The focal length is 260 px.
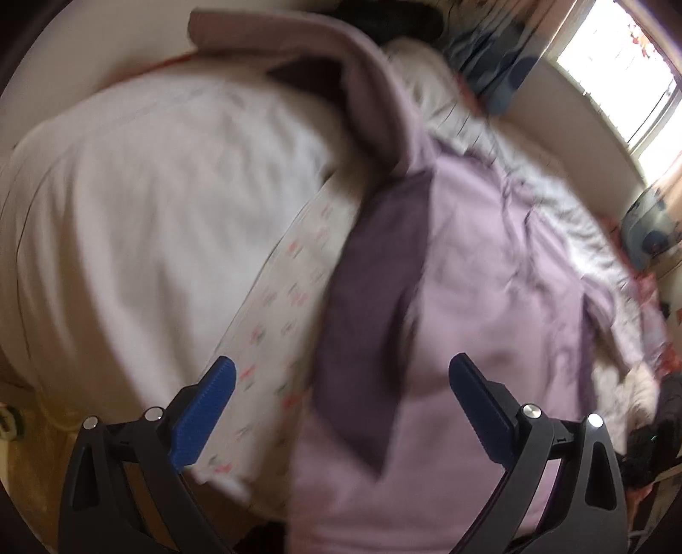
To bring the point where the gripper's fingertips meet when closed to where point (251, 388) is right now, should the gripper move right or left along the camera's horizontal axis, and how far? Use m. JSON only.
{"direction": "left", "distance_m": 0.057}

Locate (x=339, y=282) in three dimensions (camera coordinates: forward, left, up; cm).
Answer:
(22.1, 0.3, 0.2)

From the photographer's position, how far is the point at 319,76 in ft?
0.791

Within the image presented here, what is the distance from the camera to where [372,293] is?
0.224 metres

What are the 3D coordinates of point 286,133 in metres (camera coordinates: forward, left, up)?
(0.219, 0.053, 0.144)

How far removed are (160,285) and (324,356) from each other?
0.390ft

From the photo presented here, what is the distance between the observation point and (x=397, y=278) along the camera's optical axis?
24.4cm

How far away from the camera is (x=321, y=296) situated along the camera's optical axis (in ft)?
0.696

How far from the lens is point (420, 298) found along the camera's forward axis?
24.5 centimetres

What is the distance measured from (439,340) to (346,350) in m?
0.093

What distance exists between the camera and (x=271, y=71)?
224 millimetres

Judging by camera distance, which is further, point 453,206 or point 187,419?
point 453,206

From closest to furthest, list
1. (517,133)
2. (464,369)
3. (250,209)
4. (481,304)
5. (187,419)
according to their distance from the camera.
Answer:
(187,419), (464,369), (250,209), (481,304), (517,133)

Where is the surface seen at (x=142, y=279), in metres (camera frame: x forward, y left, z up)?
(0.112, 0.106, 0.003)

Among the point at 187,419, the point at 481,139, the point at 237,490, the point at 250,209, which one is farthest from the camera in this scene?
the point at 481,139

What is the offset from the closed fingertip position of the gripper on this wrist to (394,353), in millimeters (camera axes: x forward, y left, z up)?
(68, -41, -19)

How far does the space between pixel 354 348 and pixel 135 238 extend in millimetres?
163

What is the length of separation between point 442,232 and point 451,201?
65mm

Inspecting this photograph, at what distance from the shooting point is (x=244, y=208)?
182 millimetres

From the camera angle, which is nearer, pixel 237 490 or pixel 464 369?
pixel 464 369

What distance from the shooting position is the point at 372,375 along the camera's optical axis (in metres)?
0.185

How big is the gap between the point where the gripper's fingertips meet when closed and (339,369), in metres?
0.057

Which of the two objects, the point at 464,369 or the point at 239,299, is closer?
the point at 464,369

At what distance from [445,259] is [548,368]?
218mm

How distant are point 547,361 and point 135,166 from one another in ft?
1.520

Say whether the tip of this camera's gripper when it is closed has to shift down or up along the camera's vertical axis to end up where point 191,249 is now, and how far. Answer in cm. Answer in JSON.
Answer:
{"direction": "up", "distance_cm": 5.6}

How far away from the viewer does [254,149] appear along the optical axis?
189 millimetres
